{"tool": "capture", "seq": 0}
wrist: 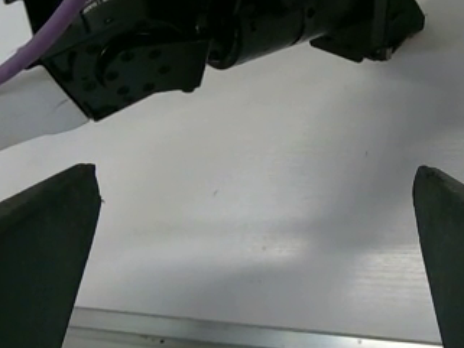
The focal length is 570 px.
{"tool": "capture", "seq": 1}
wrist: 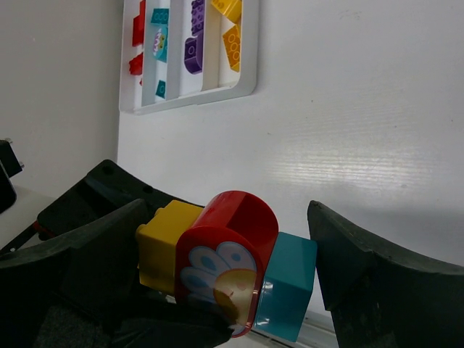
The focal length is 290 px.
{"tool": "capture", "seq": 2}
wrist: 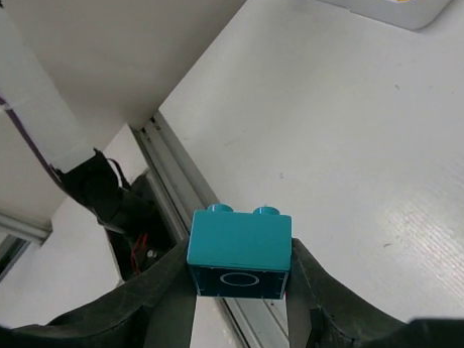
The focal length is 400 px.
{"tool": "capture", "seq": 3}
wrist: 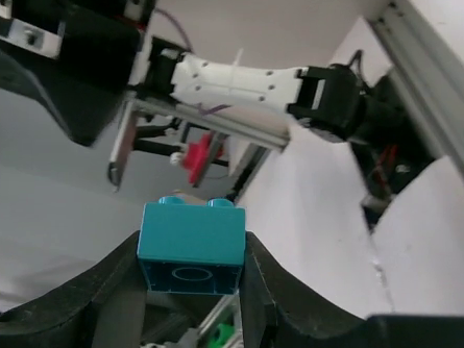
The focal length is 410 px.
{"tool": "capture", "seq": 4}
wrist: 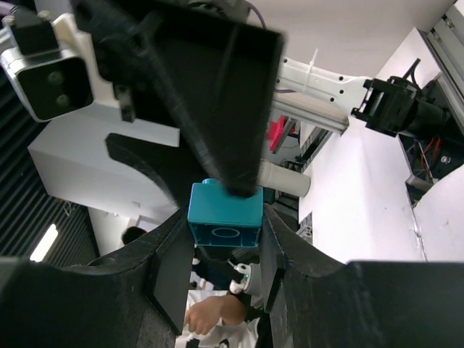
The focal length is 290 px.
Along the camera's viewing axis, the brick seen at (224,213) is 12 cm out.
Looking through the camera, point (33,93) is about 18 cm away.
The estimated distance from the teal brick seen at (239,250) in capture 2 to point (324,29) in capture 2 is 50 cm.
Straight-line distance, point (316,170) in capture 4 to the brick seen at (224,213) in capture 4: 89 cm.
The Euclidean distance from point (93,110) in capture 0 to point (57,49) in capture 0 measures 4 cm.
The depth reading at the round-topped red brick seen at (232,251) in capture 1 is 11 cm.
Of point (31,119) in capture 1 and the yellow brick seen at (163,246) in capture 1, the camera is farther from point (31,119) in capture 1.
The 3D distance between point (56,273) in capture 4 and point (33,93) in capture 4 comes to 18 cm.
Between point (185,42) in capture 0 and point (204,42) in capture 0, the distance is 1 cm.
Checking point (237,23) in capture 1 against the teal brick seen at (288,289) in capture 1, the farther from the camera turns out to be point (237,23) in capture 1.
